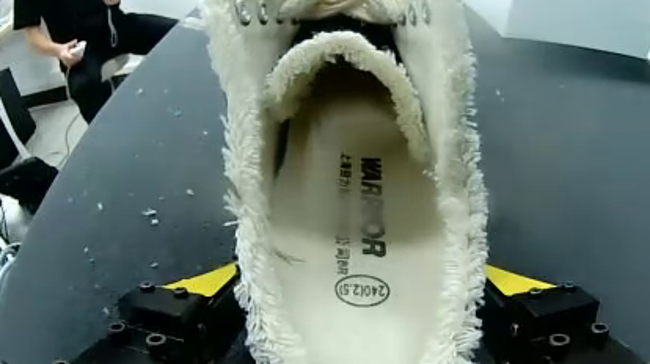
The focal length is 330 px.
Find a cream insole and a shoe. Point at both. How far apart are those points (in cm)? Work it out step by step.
Cream insole: pixel (357, 212), depth ~ 12.0 cm
Shoe: pixel (347, 141), depth ~ 13.6 cm
Offset across the image ~ 2.6 cm
Depth offset = 13.6 - 12.0 = 1.6 cm
Total distance = sqrt(offset across the image**2 + depth offset**2) = sqrt(2.6**2 + 1.6**2) = 3.1 cm
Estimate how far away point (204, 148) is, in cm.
17.9
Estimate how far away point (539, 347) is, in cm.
6.0
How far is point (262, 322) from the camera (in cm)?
6.9
